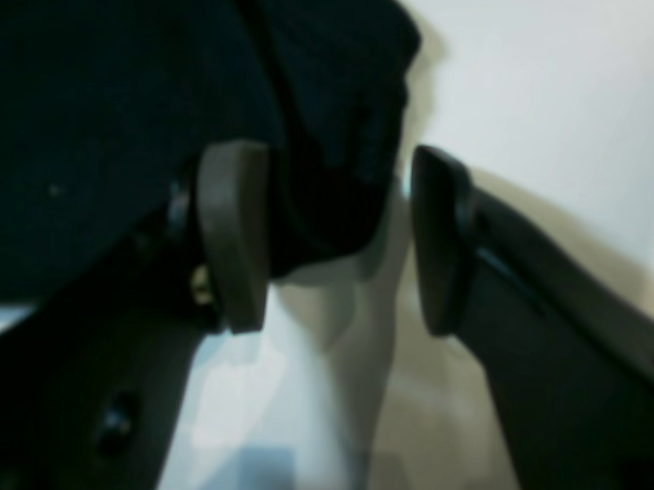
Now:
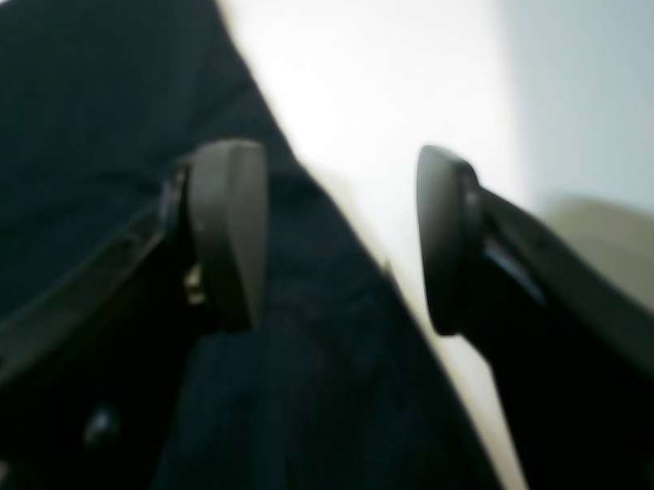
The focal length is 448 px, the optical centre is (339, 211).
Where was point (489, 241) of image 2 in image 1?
on the gripper
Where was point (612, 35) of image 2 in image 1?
out of view
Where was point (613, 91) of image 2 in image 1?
out of view
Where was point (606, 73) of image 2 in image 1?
out of view
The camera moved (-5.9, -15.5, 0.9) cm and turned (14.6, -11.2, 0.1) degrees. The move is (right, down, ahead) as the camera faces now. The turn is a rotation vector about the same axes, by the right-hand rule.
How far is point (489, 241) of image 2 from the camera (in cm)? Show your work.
Same point in image 1: it moves with the camera, so can't triangulate
Depth by eye ≈ 8.1 cm
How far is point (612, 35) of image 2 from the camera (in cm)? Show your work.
Same point in image 1: out of view, so can't triangulate
Depth by eye ≈ 16.9 cm
